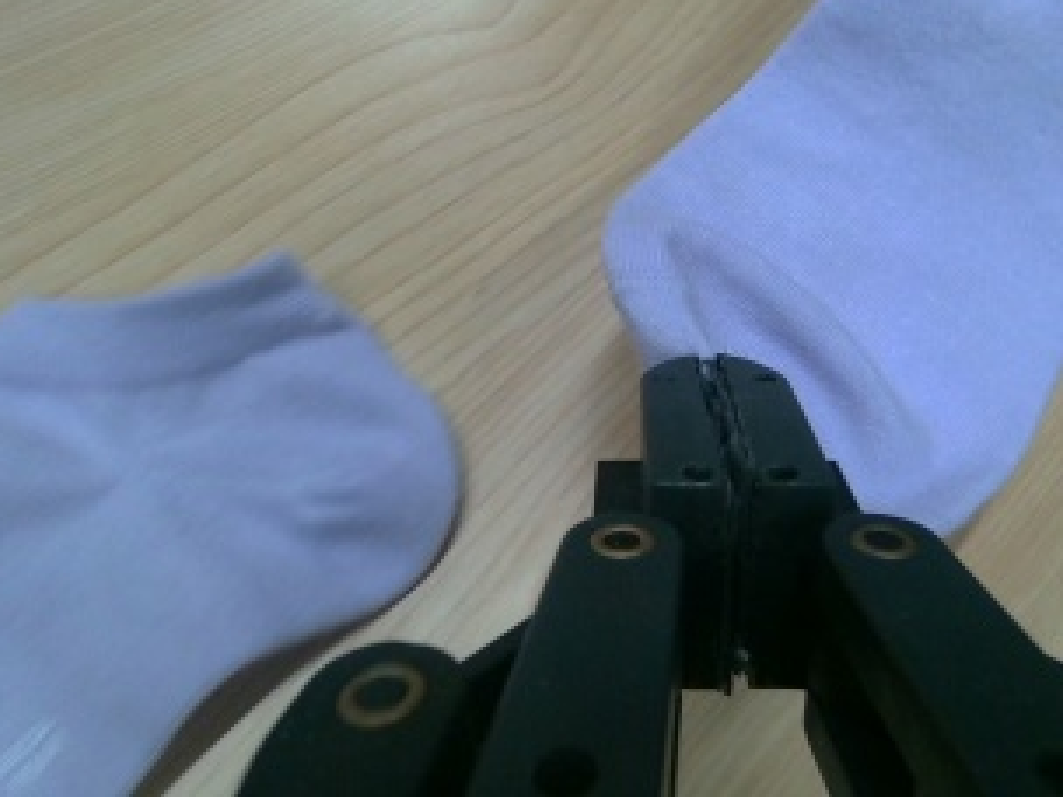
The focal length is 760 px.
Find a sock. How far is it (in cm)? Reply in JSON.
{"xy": [173, 473], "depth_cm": 13.3}
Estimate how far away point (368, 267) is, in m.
0.160
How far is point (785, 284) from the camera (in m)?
0.123
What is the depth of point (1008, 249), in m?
0.156
